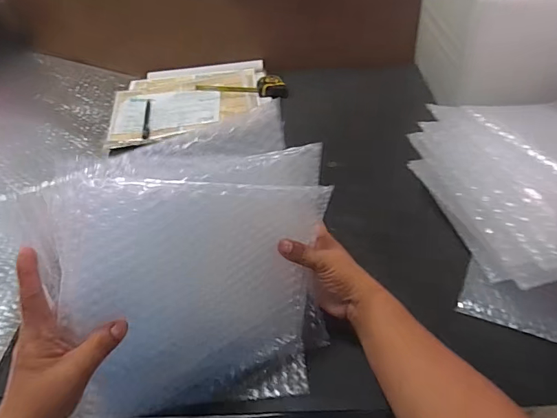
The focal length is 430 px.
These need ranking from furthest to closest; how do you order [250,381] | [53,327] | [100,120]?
1. [100,120]
2. [250,381]
3. [53,327]

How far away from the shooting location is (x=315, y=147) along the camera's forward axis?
428mm

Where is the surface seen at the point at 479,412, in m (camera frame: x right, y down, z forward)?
(0.152, 0.153, 0.335)

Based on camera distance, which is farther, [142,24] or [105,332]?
[142,24]

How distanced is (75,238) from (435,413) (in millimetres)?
311

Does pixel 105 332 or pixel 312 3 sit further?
pixel 312 3

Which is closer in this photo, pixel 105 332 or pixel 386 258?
pixel 105 332

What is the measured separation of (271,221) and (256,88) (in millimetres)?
584

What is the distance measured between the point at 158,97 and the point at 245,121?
613 mm

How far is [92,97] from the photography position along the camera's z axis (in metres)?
0.935

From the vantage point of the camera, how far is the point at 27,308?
325 millimetres

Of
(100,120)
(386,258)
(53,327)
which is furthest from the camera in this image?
(100,120)

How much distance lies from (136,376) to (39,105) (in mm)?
690

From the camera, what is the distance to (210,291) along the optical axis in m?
0.421

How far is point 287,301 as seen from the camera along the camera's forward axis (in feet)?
1.551

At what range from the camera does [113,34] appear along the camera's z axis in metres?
0.968

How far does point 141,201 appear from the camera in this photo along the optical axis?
33.9 cm

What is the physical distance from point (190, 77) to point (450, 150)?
2.220ft

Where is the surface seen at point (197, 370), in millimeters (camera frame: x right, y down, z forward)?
(-83, 162, 438)

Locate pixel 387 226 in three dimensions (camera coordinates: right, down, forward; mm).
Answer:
(162, 25, 644)

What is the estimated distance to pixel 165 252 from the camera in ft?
1.233

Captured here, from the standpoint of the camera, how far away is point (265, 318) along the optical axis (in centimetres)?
46.2

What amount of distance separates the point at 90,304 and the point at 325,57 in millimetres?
822
